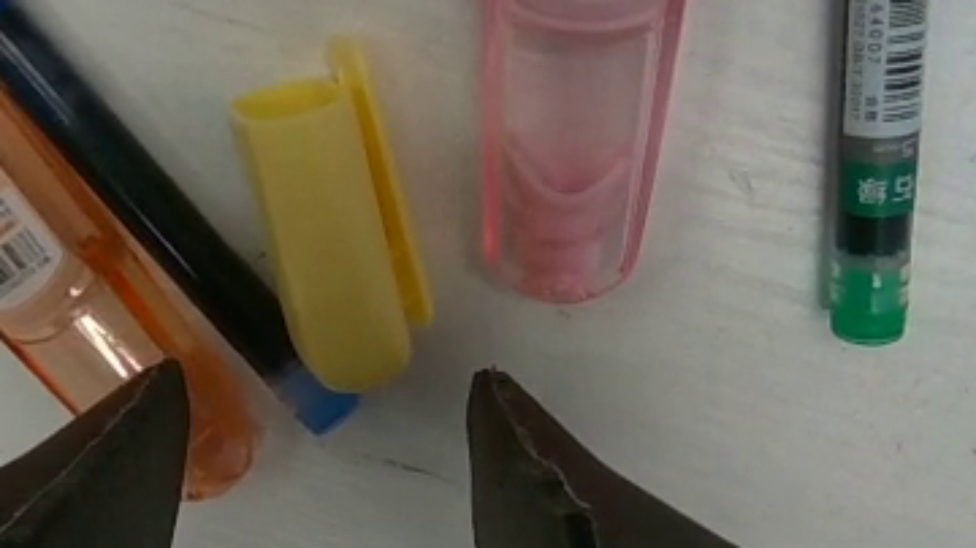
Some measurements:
What's the z-distance of the yellow cap seen at x=310, y=134 from the camera? Round it. Tell me briefly.
The range from the camera to the yellow cap seen at x=310, y=134 is 5 inches.

